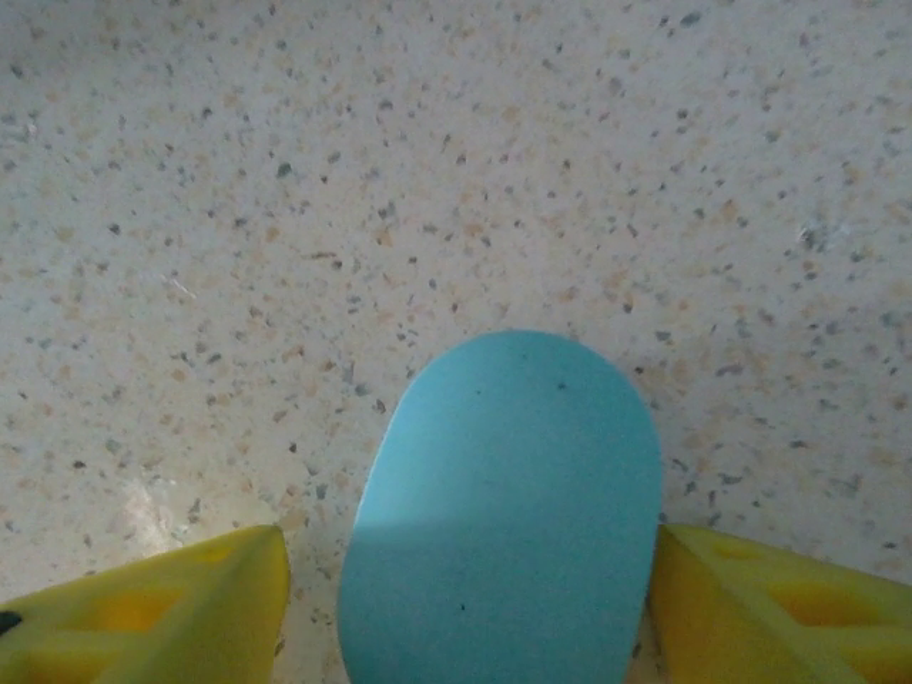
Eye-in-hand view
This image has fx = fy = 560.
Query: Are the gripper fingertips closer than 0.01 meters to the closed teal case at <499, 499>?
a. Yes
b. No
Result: b
